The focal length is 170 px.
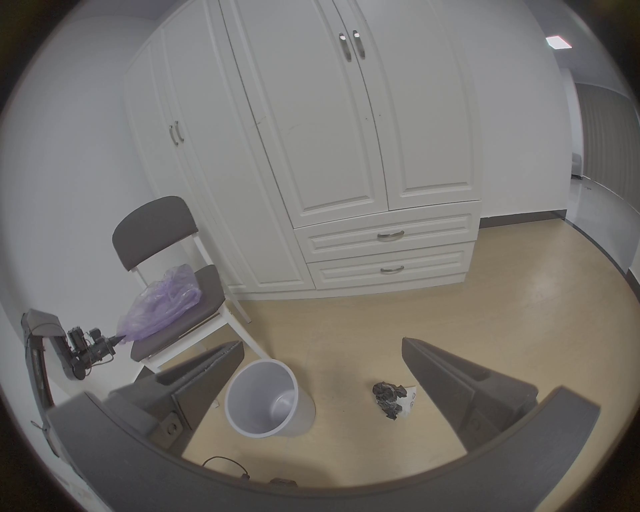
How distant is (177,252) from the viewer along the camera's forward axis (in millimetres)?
1067

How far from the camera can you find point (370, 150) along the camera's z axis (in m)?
0.517

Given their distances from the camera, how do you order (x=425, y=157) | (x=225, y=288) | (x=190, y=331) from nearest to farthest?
1. (x=190, y=331)
2. (x=425, y=157)
3. (x=225, y=288)

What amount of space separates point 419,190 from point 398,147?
0.571 feet

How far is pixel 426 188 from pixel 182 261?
1.567 meters

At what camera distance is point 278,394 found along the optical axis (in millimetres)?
534

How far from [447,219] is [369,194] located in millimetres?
336

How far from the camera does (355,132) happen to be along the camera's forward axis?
19.35 inches

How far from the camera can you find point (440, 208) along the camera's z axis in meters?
0.568

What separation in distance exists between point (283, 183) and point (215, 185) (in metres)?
0.333

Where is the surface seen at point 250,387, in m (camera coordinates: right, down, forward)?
(-0.227, 0.425, 0.456)

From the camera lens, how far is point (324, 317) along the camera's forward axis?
85.6 centimetres

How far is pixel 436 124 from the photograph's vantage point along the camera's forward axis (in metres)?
0.418

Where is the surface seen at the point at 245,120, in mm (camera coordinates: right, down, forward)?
(-274, -504, 505)

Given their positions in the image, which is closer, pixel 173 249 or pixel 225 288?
pixel 225 288

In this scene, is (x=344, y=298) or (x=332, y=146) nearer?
(x=332, y=146)

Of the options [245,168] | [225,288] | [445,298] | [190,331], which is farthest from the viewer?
[225,288]

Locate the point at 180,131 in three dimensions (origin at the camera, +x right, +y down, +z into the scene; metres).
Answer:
(-0.630, -0.564, 0.533)

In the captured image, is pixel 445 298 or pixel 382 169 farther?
pixel 445 298

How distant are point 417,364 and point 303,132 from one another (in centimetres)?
66.4

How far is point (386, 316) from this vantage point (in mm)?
752

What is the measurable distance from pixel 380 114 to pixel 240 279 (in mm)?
1071

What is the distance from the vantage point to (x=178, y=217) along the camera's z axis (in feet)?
1.931
